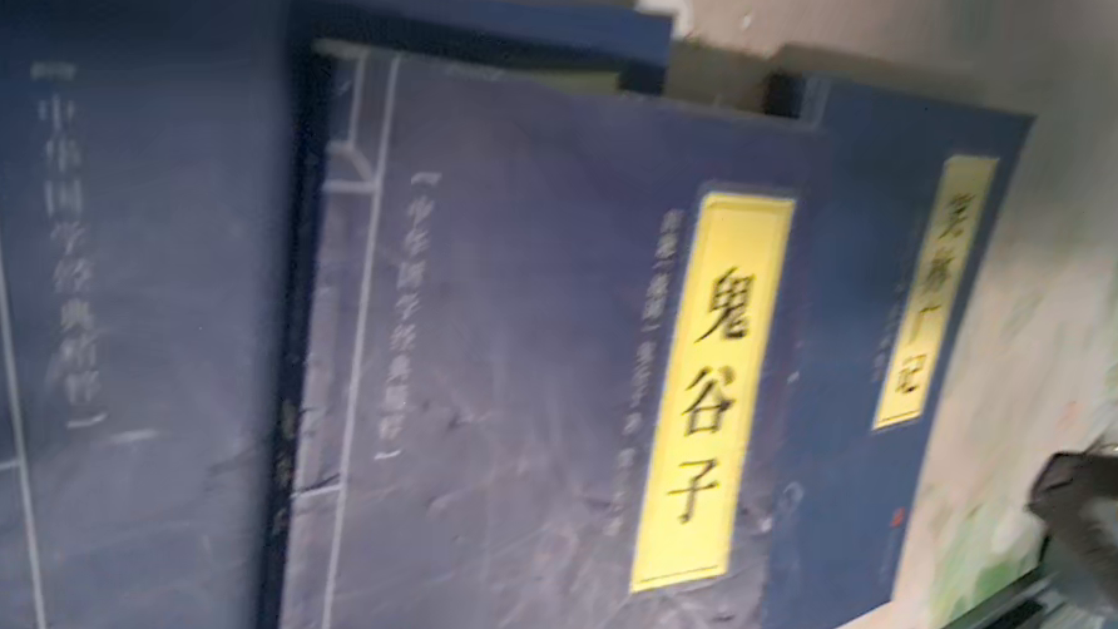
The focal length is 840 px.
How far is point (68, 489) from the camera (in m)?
0.125
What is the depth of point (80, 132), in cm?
11.2
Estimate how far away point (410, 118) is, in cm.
13.5
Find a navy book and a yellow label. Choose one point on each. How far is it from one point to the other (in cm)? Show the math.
Navy book: pixel (549, 270), depth ~ 16.2 cm
Yellow label: pixel (725, 306), depth ~ 19.8 cm
Offset across the image ~ 4.1 cm
Depth offset = 19.8 - 16.2 = 3.6 cm
Straight-line distance = sqrt(offset across the image**2 + depth offset**2) = sqrt(4.1**2 + 3.6**2) = 5.5 cm
